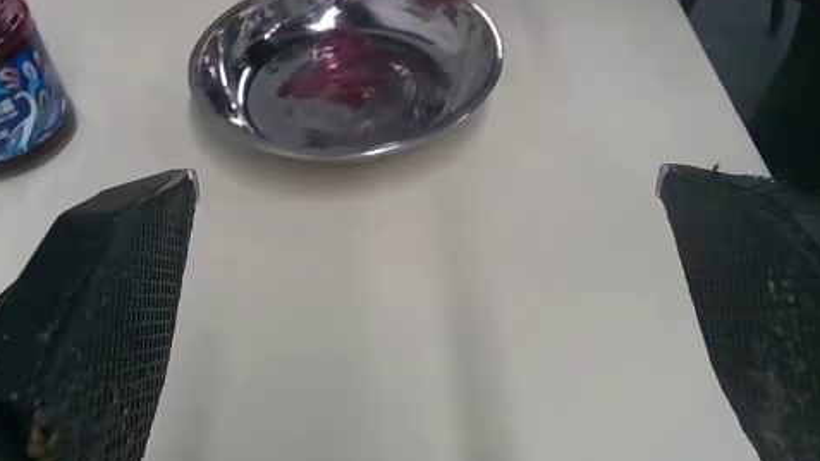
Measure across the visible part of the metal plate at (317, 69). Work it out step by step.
True size ≈ 13.7 cm
Edge pixels: (190, 84), (501, 49)
Size in pixels = √((501 - 190)² + (84 - 49)²) = 313 px
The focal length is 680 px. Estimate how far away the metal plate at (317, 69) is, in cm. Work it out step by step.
Depth = focal length · true size / size in pixels = 680 · 13.7 / 313 = 29.8 cm
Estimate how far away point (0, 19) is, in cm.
25.9
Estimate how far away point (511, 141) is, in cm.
29.0
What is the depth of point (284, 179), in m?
0.28
